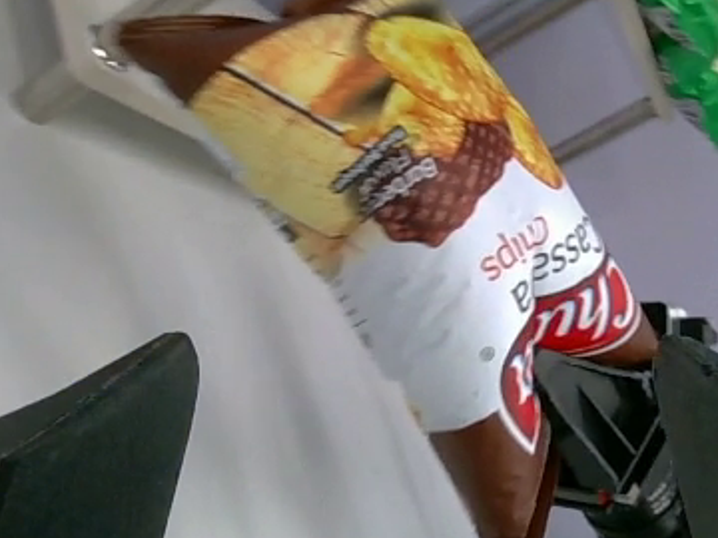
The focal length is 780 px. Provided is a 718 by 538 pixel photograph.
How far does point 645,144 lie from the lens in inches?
35.17

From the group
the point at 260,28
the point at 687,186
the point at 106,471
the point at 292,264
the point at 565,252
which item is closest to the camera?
the point at 106,471

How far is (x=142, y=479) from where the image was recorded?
127mm

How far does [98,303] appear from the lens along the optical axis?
458 millimetres

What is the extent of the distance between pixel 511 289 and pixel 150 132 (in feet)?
1.205

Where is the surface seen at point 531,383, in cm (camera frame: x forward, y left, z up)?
(32.6, -7.4, -4.9)

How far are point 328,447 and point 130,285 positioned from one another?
0.199 metres

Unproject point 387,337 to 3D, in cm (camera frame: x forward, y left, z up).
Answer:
(32.1, -1.3, -2.8)

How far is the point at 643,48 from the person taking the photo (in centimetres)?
61.5

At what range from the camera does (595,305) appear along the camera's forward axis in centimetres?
35.6

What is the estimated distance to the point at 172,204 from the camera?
1.877 feet

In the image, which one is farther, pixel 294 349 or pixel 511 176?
pixel 294 349

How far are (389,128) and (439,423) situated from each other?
12.1 cm

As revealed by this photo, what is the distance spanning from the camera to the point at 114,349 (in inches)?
17.77

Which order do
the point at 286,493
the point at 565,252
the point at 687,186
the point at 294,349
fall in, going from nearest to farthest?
the point at 565,252
the point at 286,493
the point at 294,349
the point at 687,186

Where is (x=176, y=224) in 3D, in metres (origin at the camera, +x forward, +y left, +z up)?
(0.565, 0.127, 0.032)

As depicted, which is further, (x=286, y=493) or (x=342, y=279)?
(x=286, y=493)

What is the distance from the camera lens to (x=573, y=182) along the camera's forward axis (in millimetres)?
929

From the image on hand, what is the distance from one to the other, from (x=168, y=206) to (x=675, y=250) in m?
0.574

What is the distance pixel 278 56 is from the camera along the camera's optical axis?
306 mm

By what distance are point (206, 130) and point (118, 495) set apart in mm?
219

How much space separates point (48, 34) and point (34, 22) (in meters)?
0.011

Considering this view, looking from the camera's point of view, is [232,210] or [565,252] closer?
[565,252]
